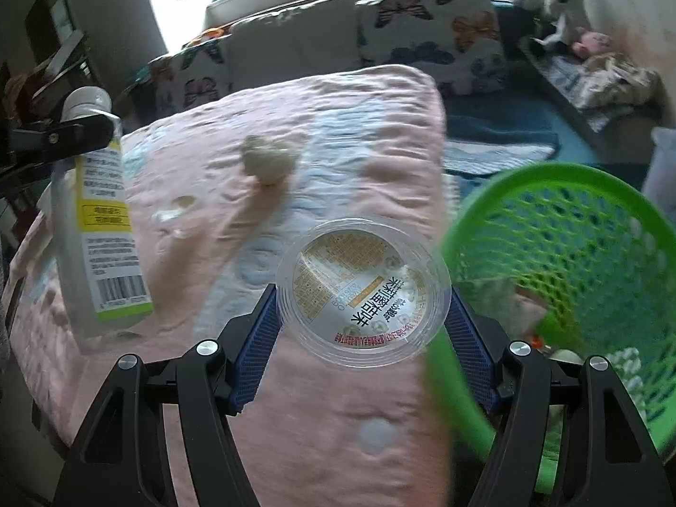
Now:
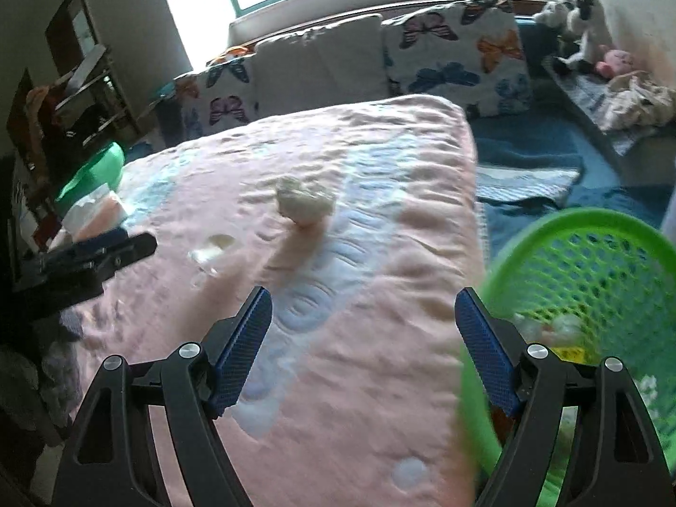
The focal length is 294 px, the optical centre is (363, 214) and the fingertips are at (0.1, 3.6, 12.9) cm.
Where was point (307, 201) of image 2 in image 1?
[270, 157]
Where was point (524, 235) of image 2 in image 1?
[491, 185]
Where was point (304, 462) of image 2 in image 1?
[262, 424]
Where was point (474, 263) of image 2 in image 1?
[439, 213]
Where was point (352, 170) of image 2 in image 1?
[318, 132]
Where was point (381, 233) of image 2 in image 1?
[343, 187]
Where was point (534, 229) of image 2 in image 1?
[501, 179]
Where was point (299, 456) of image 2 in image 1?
[256, 418]
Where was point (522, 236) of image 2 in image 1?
[488, 185]
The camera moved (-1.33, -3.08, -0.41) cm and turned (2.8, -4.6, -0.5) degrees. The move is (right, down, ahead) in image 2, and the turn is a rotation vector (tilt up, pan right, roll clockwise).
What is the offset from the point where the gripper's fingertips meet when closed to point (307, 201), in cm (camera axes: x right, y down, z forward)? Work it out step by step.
Match in image 1: (270, 157)
Lens distortion: too large to triangulate
Depth by eye ≈ 28.6 cm
Right of the camera = (x − centre x) × depth / focal length = (307 − 363) × 28.6 / 294 = -5.4 cm
Down from the camera = (y − centre y) × depth / focal length = (201 − 214) × 28.6 / 294 = -1.3 cm
Offset = (right, down, depth) − fingertips = (-5.4, -1.3, 28.6) − (0.1, 3.6, 12.9) = (-5.5, -4.9, 15.7) cm
Would closing now pinch that exact spot? no
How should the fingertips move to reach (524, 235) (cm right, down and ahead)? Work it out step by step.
Match in image 1: (491, 185)
Lens distortion: too large to triangulate
Depth by eye ≈ 21.6 cm
Right of the camera ≈ 13.3 cm
Down from the camera ≈ 1.8 cm
Offset = (right, down, depth) − fingertips = (13.3, 1.8, 21.6) − (0.1, 3.6, 12.9) = (13.2, -1.8, 8.7) cm
Would closing now pinch that exact spot? no
